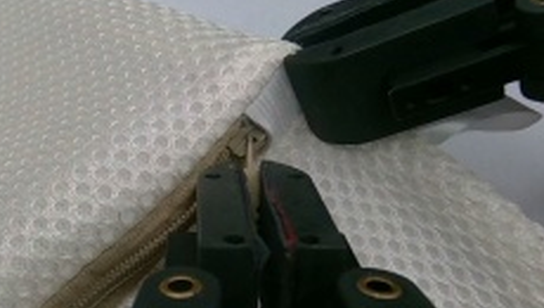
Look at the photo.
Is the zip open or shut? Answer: The visible length of the zip looks shut.
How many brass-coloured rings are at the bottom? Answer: There are two brass-coloured rings at the bottom.
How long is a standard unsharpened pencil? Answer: A standard unsharpened pencil is about 19 cm long.
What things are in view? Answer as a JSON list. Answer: ["white textured fabric", "tan zipper", "white fabric strip", "black gripper jaws in front", "another black gripper"]
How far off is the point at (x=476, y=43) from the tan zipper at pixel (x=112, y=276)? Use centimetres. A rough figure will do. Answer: 9 cm.
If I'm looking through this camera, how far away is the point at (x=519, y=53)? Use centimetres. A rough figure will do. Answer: 11 cm.
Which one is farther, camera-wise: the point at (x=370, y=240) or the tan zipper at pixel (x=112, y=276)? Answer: The point at (x=370, y=240).
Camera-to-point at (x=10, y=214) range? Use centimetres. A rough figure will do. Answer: 9 cm.
